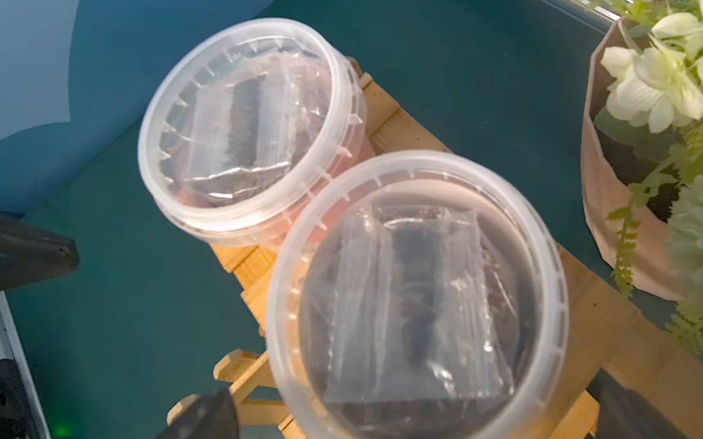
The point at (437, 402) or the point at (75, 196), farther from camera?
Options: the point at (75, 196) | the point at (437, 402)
the point at (75, 196)
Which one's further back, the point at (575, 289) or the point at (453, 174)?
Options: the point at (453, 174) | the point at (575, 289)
the point at (575, 289)
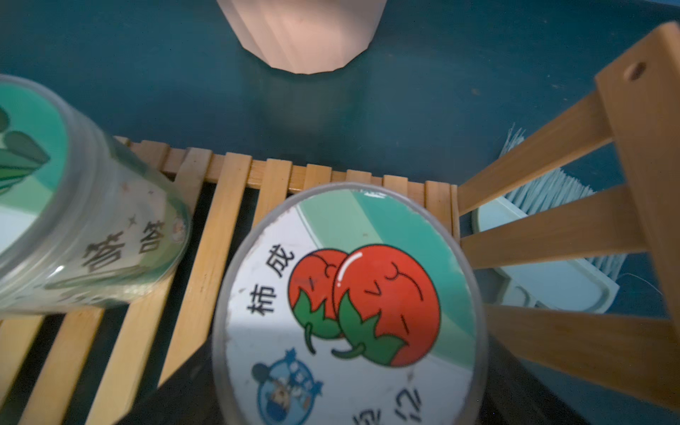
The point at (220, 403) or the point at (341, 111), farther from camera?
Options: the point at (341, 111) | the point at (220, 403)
the point at (341, 111)
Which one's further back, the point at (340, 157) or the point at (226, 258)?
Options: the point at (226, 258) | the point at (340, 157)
the point at (340, 157)
